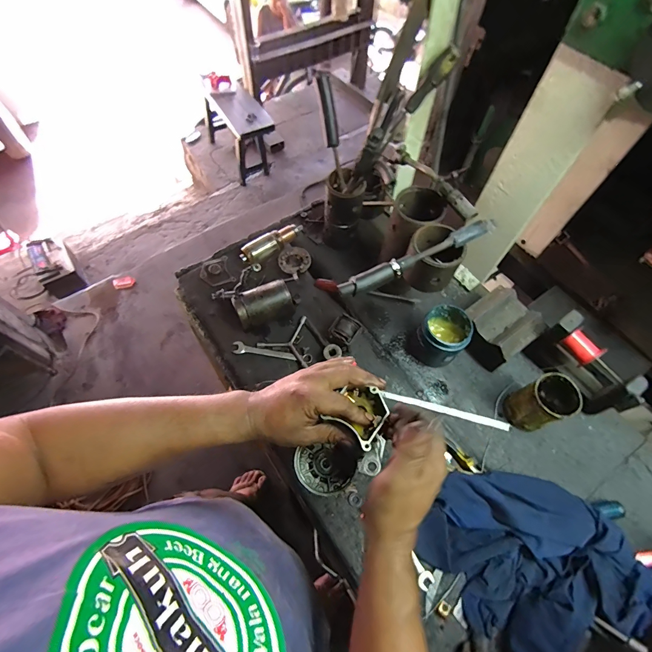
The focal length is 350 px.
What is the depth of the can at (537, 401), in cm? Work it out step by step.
Opposite edges: (506, 421), (576, 385)
Actual size across the view ≈ 14.0 cm
Apparent size = √((576 - 506)² + (421 - 385)²) = 79 px
Depth = focal length · actual size / apparent size = 350 · 14.0 / 79 = 62.0 cm
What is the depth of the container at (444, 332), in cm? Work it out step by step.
Opposite edges: (463, 310), (420, 362)
Actual size across the view ≈ 13.4 cm
Apparent size = √((463 - 420)² + (362 - 310)²) = 67 px
Depth = focal length · actual size / apparent size = 350 · 13.4 / 67 = 70.0 cm
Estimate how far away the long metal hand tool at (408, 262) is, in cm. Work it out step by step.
Opposite edges: (324, 291), (494, 227)
Actual size across the view ≈ 28.2 cm
Apparent size = √((494 - 324)² + (291 - 227)²) = 182 px
Depth = focal length · actual size / apparent size = 350 · 28.2 / 182 = 54.2 cm
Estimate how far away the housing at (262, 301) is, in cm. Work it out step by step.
Opposite edges: (236, 314), (291, 294)
Actual size across the view ≈ 12.4 cm
Apparent size = √((291 - 236)² + (314 - 294)²) = 59 px
Depth = focal length · actual size / apparent size = 350 · 12.4 / 59 = 73.6 cm
